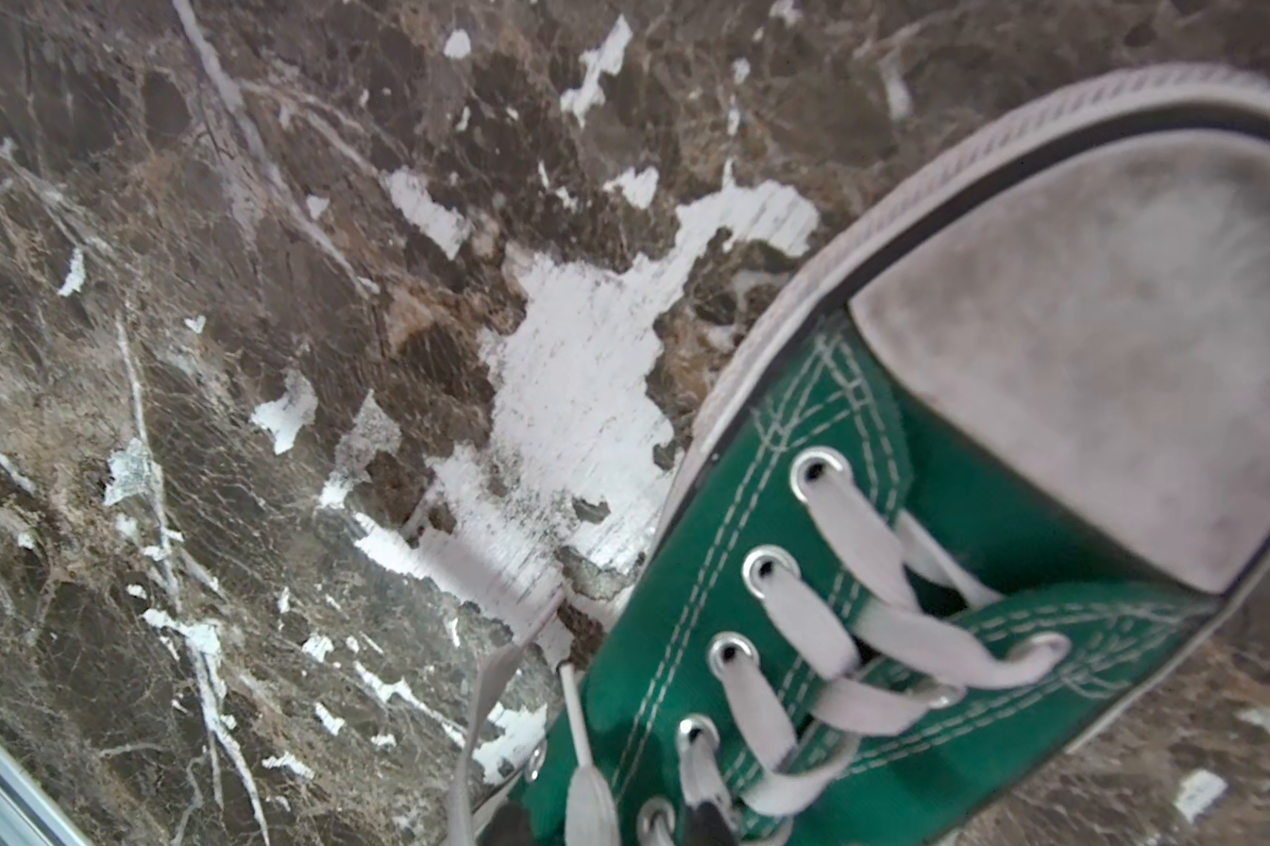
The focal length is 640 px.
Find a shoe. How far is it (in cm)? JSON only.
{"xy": [1027, 422], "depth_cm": 9.2}
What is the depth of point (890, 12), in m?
0.120
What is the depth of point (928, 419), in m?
0.096
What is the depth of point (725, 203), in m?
0.135
